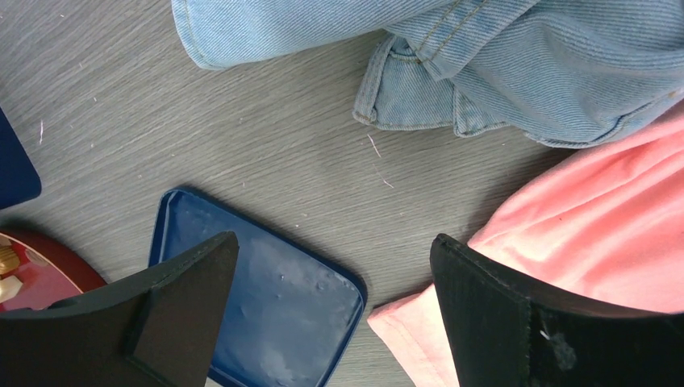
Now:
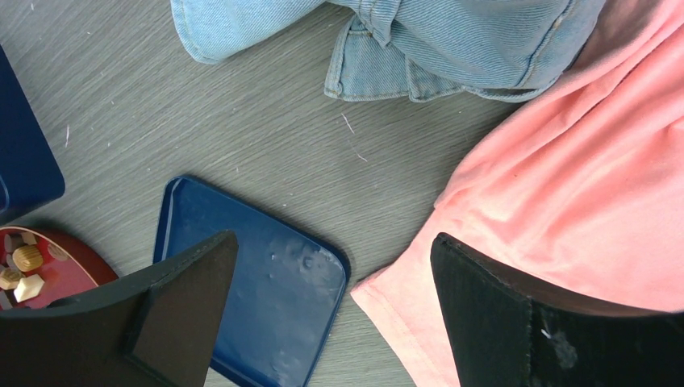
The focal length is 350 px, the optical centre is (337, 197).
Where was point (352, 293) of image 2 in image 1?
[369, 320]
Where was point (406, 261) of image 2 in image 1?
[428, 292]
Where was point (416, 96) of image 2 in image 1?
[463, 131]
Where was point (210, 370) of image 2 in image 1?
[209, 380]
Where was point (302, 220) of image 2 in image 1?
[317, 242]
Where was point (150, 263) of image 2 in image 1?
[146, 268]
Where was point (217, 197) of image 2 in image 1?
[220, 213]
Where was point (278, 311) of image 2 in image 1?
[286, 330]
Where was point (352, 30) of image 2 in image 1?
[395, 52]
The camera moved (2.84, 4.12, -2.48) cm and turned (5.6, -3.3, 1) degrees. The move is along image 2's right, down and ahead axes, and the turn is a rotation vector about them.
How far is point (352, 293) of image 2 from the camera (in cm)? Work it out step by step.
Match in image 1: (369, 320)
Lens distortion: small
Corrected for the turn = (369, 320) rotated by (-5.6, 3.3, -1) degrees = (394, 360)
Disparity in y = 360 − 293 = 67 px
Pixels from centre = 360 − 197 = 163 px
Depth = (focal length × move down − pixels from centre × move ahead) / disparity = (350 × 4.12 − 163 × (-2.48)) / 67 = (1442 − (-404.24)) / 67 = 1846.24 / 67 = 27.6 cm
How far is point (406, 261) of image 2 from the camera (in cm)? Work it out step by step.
Match in image 1: (428, 292)
Lens distortion: small
Corrected for the turn = (428, 292) rotated by (-5.6, 3.3, -1) degrees = (455, 330)
Disparity in y = 330 − 261 = 69 px
Pixels from centre = 330 − 197 = 133 px
Depth = (focal length × move down − pixels from centre × move ahead) / disparity = (350 × 4.12 − 133 × (-2.48)) / 69 = (1442 − (-329.84)) / 69 = 1771.84 / 69 = 25.7 cm
